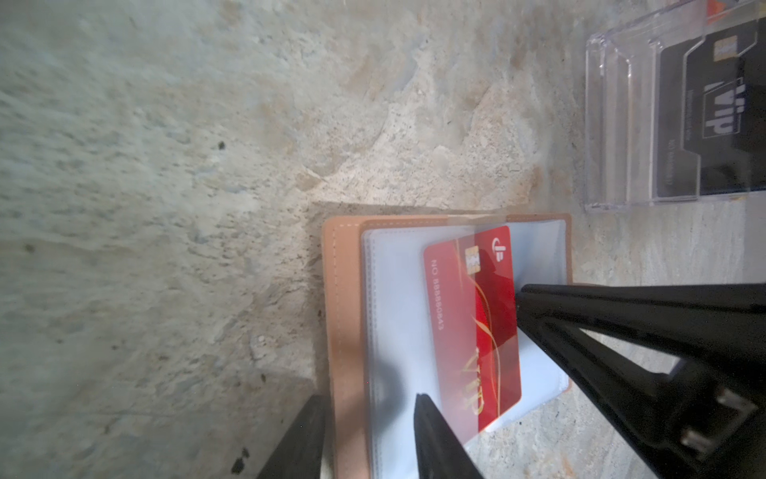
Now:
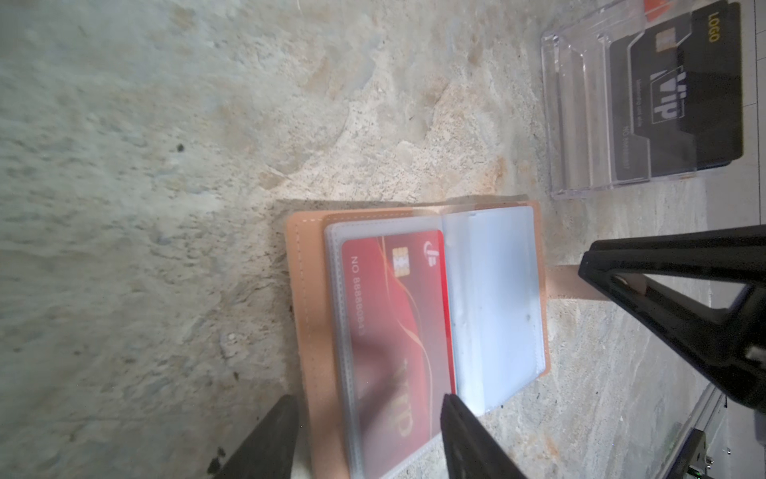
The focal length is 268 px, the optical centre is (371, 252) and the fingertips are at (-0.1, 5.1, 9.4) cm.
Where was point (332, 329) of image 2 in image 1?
[363, 337]
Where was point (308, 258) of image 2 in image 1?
[344, 264]
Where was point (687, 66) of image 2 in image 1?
[748, 78]
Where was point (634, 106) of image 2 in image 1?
[685, 119]
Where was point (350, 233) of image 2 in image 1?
[388, 240]
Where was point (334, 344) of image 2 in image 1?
[365, 350]
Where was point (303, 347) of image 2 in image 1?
[332, 353]
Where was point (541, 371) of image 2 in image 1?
[563, 389]
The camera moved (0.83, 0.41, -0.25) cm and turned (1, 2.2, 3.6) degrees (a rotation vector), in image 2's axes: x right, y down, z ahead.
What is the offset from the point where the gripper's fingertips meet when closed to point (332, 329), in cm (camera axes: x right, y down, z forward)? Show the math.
Same point in image 1: (363, 337)
Lens distortion: small
Without the rotation = (363, 337) rotated by (-1, -2.2, -3.6) degrees = (358, 343)
Shift in x = 358 - 332 = 26 px
Pixels from centre = 358 - 371 = -13 px
Depth = (focal length × move right - pixels from centre × move ahead) / shift = (268 × 0.83 - (-13) × (-0.25)) / 26 = (222.44 - 3.25) / 26 = 219.19 / 26 = 8.4 cm
Right of the camera = (x - centre x) × depth / focal length = (332 - 371) × 8.4 / 268 = -1.2 cm
Down from the camera = (y - centre y) × depth / focal length = (329 - 252) × 8.4 / 268 = 2.4 cm
Offset = (right, down, depth) - fingertips = (-1.2, 2.4, 8.4) - (-0.1, 5.1, 9.4) = (-1.1, -2.7, -1.0) cm
Between the fingers? no
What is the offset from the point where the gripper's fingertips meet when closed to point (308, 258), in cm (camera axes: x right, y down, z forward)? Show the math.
Same point in image 1: (344, 264)
Lens distortion: small
Without the rotation = (344, 264) rotated by (-1, -2.2, -3.6) degrees = (334, 271)
Shift in x = 334 - 308 = 26 px
Pixels from centre = 334 - 371 = -37 px
Depth = (focal length × move right - pixels from centre × move ahead) / shift = (268 × 0.83 - (-37) × (-0.25)) / 26 = (222.44 - 9.25) / 26 = 213.19 / 26 = 8.2 cm
Right of the camera = (x - centre x) × depth / focal length = (308 - 371) × 8.2 / 268 = -1.9 cm
Down from the camera = (y - centre y) × depth / focal length = (258 - 252) × 8.2 / 268 = 0.2 cm
Offset = (right, down, depth) - fingertips = (-1.9, 0.2, 8.2) - (-0.1, 5.1, 9.4) = (-1.8, -4.9, -1.2) cm
Between the fingers? no
